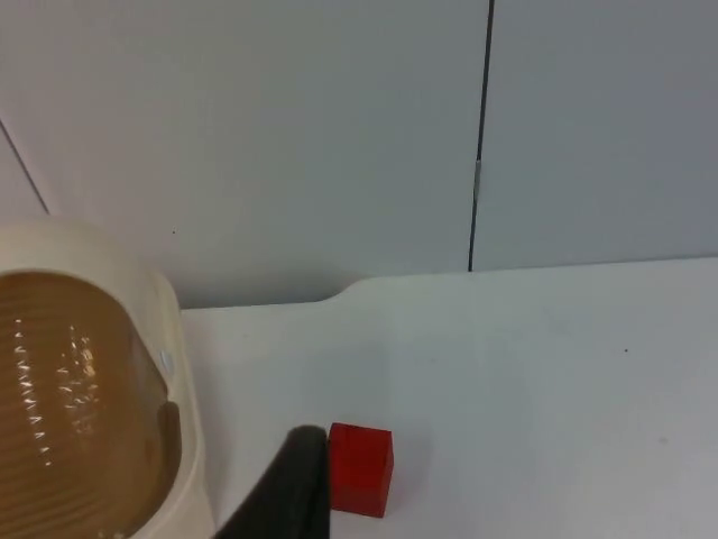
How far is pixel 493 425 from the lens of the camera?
1.946 feet

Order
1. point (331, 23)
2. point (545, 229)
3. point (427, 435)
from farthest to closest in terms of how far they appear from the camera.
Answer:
point (545, 229)
point (427, 435)
point (331, 23)

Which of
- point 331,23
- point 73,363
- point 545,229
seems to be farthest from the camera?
point 545,229

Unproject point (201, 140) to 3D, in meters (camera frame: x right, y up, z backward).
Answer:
(-0.135, 0.128, -0.591)

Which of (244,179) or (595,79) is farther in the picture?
(244,179)

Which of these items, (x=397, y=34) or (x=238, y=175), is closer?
(x=397, y=34)

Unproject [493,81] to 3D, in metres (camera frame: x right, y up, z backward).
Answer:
(0.110, 0.168, -0.558)

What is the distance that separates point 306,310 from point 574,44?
34.9 centimetres

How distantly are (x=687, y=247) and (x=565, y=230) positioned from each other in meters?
0.136

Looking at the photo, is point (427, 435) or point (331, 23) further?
point (427, 435)

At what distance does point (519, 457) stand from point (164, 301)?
314 mm

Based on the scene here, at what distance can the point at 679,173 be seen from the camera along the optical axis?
639mm

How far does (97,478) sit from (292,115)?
324 mm

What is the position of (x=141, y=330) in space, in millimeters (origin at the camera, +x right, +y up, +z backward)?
(-142, -27, -450)

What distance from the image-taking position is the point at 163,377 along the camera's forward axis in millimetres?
467

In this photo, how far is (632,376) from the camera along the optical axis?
0.619 m

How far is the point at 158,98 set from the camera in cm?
55.9

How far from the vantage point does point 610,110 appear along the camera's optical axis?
1.915 feet

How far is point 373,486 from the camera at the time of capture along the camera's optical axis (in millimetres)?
509

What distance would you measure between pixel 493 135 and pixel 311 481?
544 mm

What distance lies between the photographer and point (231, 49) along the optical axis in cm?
53.0

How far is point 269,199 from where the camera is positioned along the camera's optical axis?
2.108 ft

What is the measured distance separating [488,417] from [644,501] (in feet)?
0.446
